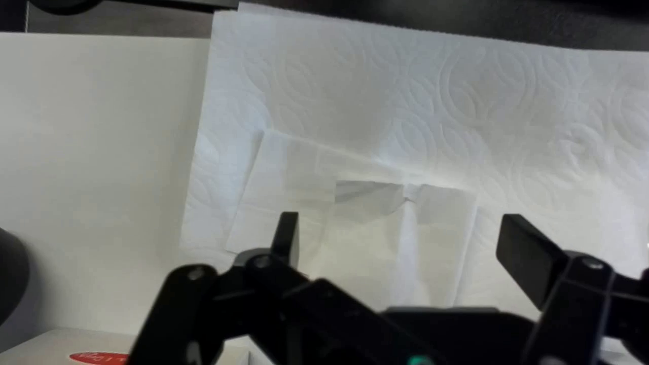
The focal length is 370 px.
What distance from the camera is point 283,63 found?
0.241 metres

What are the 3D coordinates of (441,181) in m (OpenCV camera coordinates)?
(0.072, -0.001, 0.233)

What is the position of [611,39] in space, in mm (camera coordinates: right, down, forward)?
(206, -105, 269)

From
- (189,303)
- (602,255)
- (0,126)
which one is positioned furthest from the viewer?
(0,126)

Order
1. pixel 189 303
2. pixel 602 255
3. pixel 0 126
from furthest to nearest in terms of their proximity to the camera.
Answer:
1. pixel 0 126
2. pixel 602 255
3. pixel 189 303

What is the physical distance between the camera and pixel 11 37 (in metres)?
0.259

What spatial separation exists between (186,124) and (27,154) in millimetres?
112

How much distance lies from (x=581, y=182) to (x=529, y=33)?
11.8cm

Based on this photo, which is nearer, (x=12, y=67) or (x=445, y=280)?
(x=445, y=280)

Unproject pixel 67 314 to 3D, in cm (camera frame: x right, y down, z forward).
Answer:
(-17.3, 8.7, 24.9)

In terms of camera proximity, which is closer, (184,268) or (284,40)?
(184,268)

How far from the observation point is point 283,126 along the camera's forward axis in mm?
239

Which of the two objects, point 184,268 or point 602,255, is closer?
point 184,268

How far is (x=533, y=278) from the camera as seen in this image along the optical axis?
133mm

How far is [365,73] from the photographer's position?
9.40 inches

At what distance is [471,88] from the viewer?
23.6 centimetres

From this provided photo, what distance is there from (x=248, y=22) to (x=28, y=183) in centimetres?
18.4

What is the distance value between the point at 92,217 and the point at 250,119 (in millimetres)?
125

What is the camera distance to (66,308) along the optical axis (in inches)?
9.79

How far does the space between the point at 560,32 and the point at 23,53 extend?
380 mm

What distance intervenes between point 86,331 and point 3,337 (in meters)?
0.059

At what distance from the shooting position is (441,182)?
233 millimetres

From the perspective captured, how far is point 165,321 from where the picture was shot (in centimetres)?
8.9
